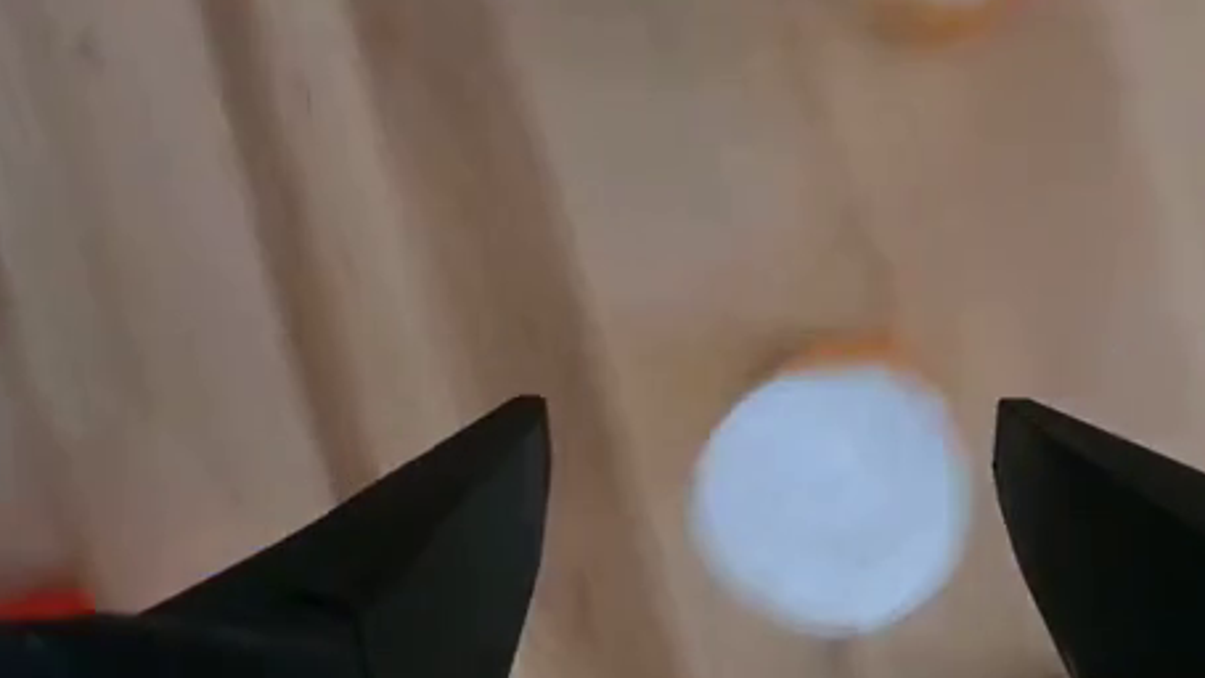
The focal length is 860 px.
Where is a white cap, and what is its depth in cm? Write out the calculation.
Location: (832, 480)
Opposite edges: (689, 519), (970, 486)
Size in the image = √((970 - 689)² + (519 - 486)²) = 283 px
Physical size ≈ 4.6 cm
Depth = focal length · physical size / size in the image = 860 · 4.6 / 283 = 14.0 cm
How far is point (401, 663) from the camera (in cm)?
6.5
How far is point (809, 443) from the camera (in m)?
0.140
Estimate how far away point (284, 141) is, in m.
0.231
